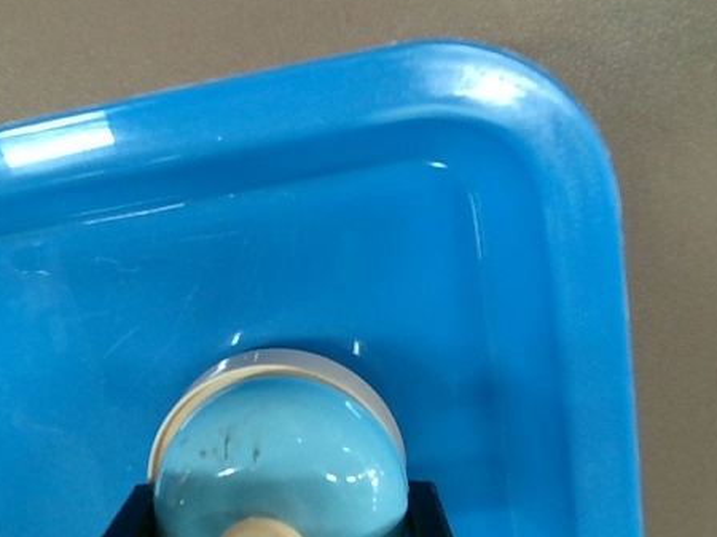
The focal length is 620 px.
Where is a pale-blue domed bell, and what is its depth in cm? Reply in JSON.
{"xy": [276, 512], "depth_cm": 11.8}
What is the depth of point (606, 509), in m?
0.13
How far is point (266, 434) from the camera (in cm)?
12.2
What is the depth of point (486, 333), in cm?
15.5
